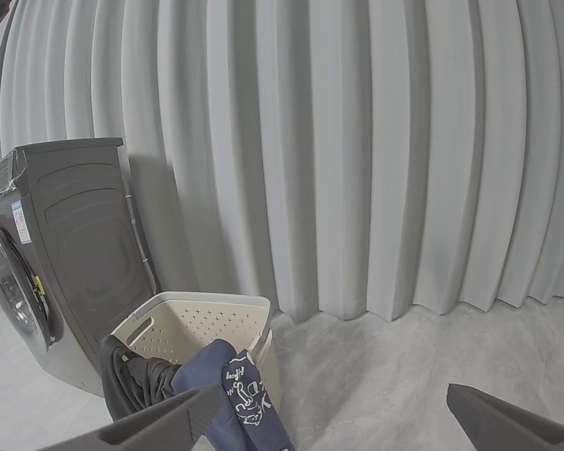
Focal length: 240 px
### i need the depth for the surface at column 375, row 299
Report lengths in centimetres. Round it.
About 94 cm.

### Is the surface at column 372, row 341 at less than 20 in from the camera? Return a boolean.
false

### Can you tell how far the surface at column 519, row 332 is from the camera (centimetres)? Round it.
It's roughly 66 cm from the lens.

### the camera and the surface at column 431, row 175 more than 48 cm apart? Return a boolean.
true

